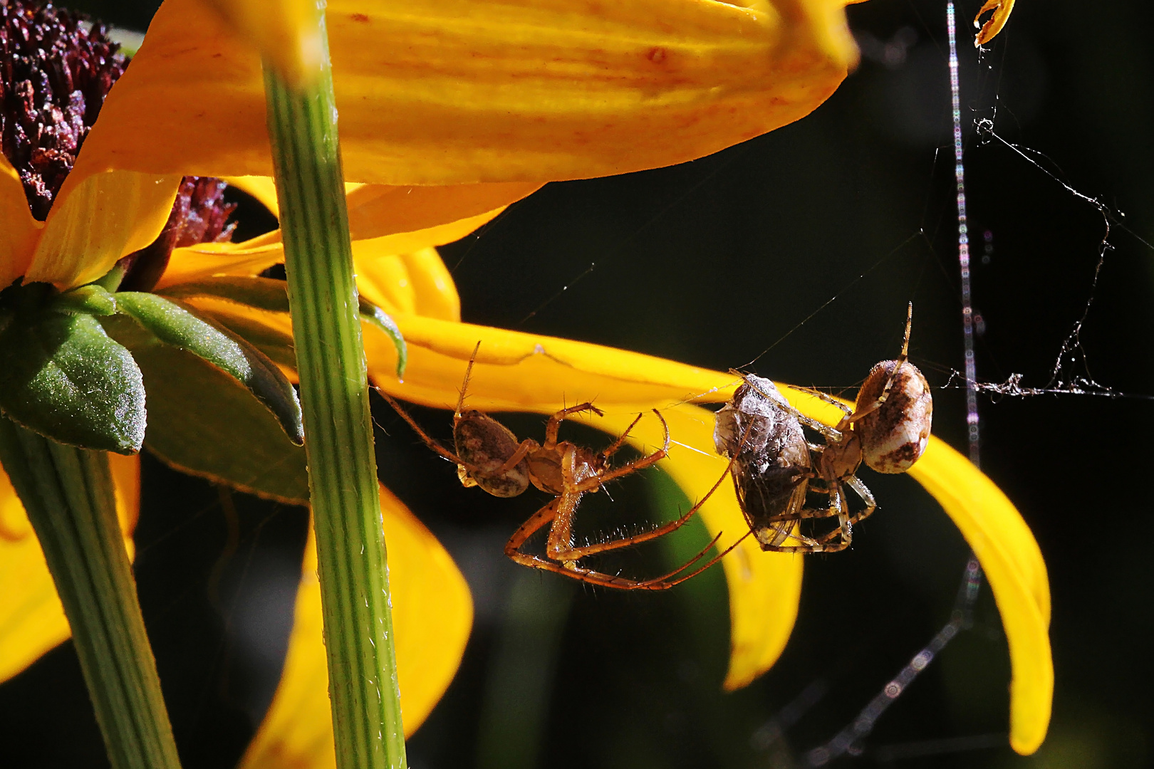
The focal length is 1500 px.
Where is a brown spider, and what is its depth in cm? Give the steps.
Position in the image: (554, 478)
Edge pixels: (381, 394), (699, 571)
Apparent size = √((699 − 381)² + (571 − 394)²) = 364 px
Actual size ≈ 1.3 cm
Distance from the camera = focal length × actual size / apparent size = 1500 × 1.3 / 364 = 5.4 cm
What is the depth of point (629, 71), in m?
0.04
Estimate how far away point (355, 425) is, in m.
0.04
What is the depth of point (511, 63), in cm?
4.0
